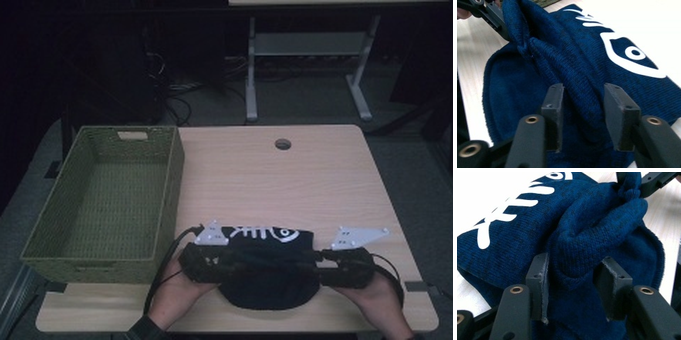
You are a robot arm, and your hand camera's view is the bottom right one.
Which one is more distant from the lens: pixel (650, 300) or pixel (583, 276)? pixel (583, 276)
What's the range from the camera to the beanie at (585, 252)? 0.086 m
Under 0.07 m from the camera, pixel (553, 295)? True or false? false
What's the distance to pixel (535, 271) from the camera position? 0.079 m
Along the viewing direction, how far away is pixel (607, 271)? 0.086 m
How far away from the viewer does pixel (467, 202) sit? 0.187 m
